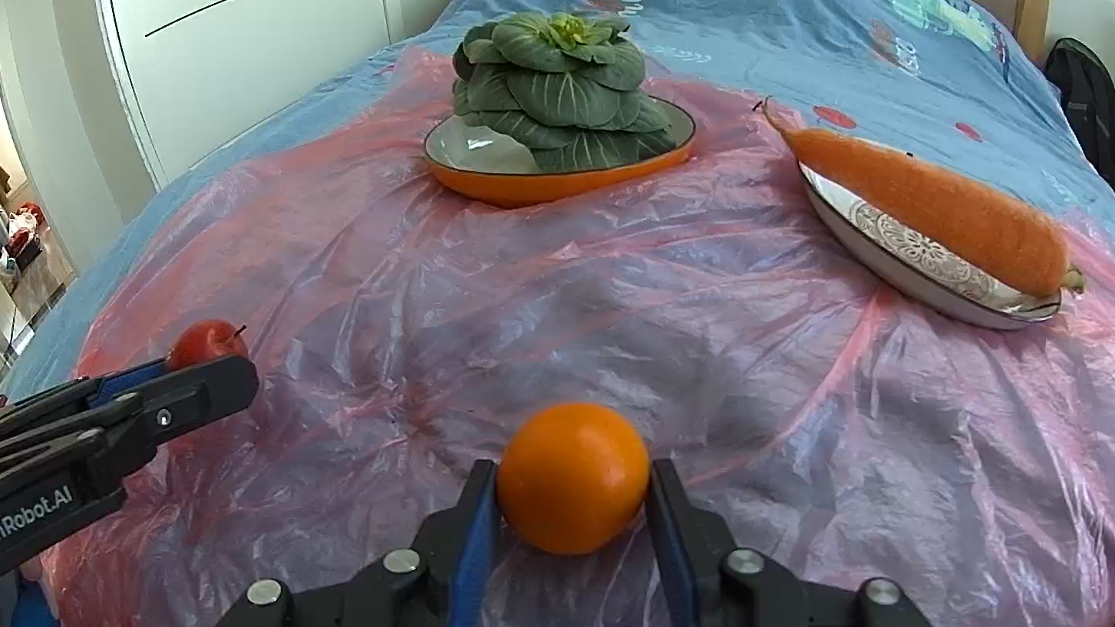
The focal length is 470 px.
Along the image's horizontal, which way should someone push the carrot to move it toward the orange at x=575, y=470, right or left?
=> left
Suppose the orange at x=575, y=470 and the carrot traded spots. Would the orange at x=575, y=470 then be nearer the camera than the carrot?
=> no
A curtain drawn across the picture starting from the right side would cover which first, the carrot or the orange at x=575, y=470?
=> the carrot
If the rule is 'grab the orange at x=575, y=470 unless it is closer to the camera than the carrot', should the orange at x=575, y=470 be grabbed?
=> no
